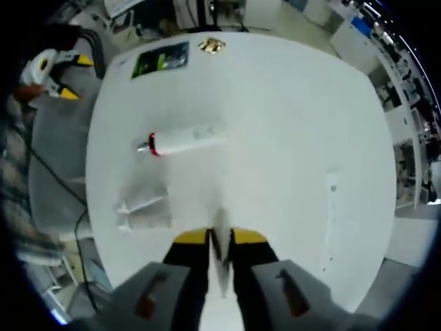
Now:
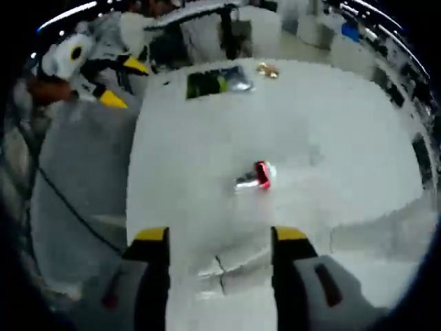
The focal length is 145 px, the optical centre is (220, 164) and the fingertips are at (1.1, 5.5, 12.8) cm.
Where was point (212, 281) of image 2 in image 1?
[124, 219]
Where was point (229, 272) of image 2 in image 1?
[132, 212]
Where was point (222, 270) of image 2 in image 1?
[128, 210]
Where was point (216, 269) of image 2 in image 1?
[124, 209]
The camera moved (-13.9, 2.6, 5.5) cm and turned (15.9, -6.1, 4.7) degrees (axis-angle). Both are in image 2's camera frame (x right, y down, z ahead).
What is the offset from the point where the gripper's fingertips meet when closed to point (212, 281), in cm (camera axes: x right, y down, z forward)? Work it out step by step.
Match in image 1: (124, 219)
Lens distortion: too large to triangulate
Estimated depth ≈ 13.8 cm
Right of the camera ≈ -1.0 cm
Down from the camera ≈ 14.9 cm
Offset = (right, down, depth) - fingertips = (-1.0, 14.9, 13.8) - (1.1, 5.5, 12.8) = (-2.1, 9.4, 1.0) cm
Is that point where the fingertips would close? no
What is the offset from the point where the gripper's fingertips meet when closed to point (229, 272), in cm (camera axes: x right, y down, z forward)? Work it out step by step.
Match in image 1: (132, 212)
Lens distortion: too large to triangulate
Estimated depth ≈ 14.4 cm
Right of the camera ≈ 1.0 cm
Down from the camera ≈ 13.5 cm
Offset = (right, down, depth) - fingertips = (1.0, 13.5, 14.4) - (1.1, 5.5, 12.8) = (-0.1, 8.0, 1.6) cm
Is that point where the fingertips would close? no
